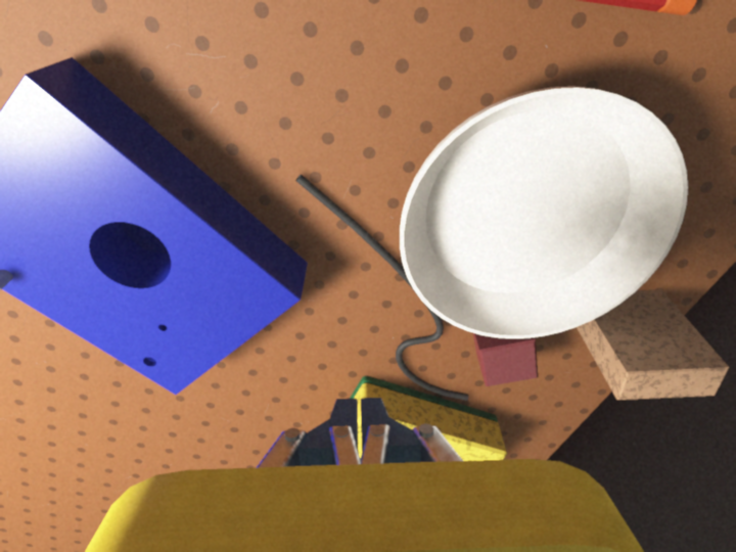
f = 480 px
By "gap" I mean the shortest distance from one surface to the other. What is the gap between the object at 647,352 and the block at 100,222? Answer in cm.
~16.2 centimeters.

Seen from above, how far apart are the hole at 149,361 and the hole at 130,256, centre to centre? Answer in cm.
~7.0 centimeters.

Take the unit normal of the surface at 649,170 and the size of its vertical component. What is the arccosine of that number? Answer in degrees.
~50 degrees.

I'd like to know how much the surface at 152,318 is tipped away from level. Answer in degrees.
~0 degrees.

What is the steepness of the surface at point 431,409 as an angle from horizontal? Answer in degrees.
~89 degrees.

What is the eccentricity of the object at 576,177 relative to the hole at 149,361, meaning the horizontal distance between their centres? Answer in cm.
~21.9 centimeters.

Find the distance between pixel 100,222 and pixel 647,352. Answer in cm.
~27.3 centimeters.

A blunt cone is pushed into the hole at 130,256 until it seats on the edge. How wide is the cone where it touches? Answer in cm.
~3.8 centimeters.

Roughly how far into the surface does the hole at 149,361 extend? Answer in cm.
~0.4 centimeters.

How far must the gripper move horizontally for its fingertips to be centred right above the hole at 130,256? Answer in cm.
~11.1 centimeters.

